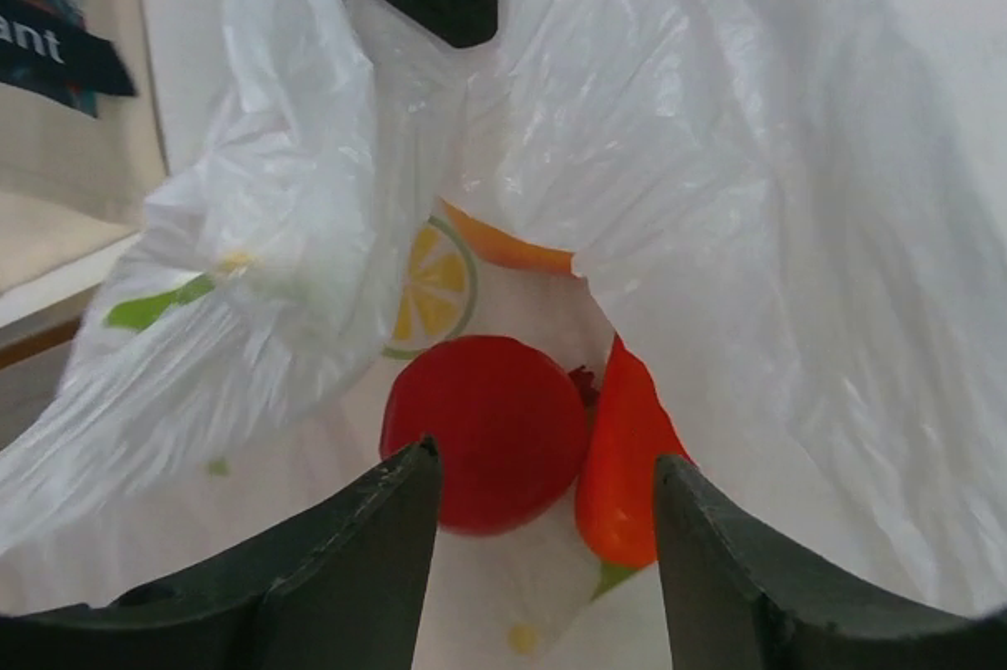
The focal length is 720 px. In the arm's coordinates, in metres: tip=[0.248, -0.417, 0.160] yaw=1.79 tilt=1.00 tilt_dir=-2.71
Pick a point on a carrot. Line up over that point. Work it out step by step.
Carrot: at (631, 436)
Going straight down, the gripper lands at: (674, 454)
Gap right in the picture ≈ -0.007 m
Gap up in the picture ≈ 0.007 m
Picture right, in the arm's axes = (cos(yaw), sin(yaw)) = (cos(1.79), sin(1.79)) = (-0.217, 0.976)
Picture up, in the arm's axes = (-sin(yaw), cos(yaw)) = (-0.976, -0.217)
Move = gap right × picture right + gap up × picture up = -0.007 × (-0.217, 0.976) + 0.007 × (-0.976, -0.217) = (-0.005, -0.008) m
New position = tip + move = (0.248, -0.417) + (-0.005, -0.008) = (0.243, -0.425) m
Length of the move = √((-0.005)² + (-0.008)²) = 0.009 m
Already lined up (within 0.02 m)? 0.009 < 0.02, so yes
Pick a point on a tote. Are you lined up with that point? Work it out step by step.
Tote: at (15, 166)
Going straight down, the gripper lands at: (674, 454)
Gap right in the picture ≈ -0.287 m
Gap up in the picture ≈ 0.127 m
Picture right, in the arm's axes = (cos(yaw), sin(yaw)) = (cos(1.79), sin(1.79)) = (-0.217, 0.976)
Picture up, in the arm's axes = (-sin(yaw), cos(yaw)) = (-0.976, -0.217)
Move = gap right × picture right + gap up × picture up = -0.287 × (-0.217, 0.976) + 0.127 × (-0.976, -0.217) = (-0.062, -0.308) m
New position = tip + move = (0.248, -0.417) + (-0.062, -0.308) = (0.186, -0.725) m
Length of the move = √((-0.062)² + (-0.308)²) = 0.314 m
Lined up (within 0.02 m)? 0.314 ≥ 0.02, so no
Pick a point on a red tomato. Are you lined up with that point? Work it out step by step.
Red tomato: at (500, 475)
Going straight down, the gripper lands at: (674, 454)
Gap right in the picture ≈ -0.054 m
Gap up in the picture ≈ -0.007 m
Picture right, in the arm's axes = (cos(yaw), sin(yaw)) = (cos(1.79), sin(1.79)) = (-0.217, 0.976)
Picture up, in the arm's axes = (-sin(yaw), cos(yaw)) = (-0.976, -0.217)
Move = gap right × picture right + gap up × picture up = -0.054 × (-0.217, 0.976) + (-0.007) × (-0.976, -0.217) = (0.019, -0.051) m
New position = tip + move = (0.248, -0.417) + (0.019, -0.051) = (0.267, -0.468) m
Length of the move = √(0.019² + (-0.051)²) = 0.054 m
Lined up (within 0.02 m)? 0.054 ≥ 0.02, so no
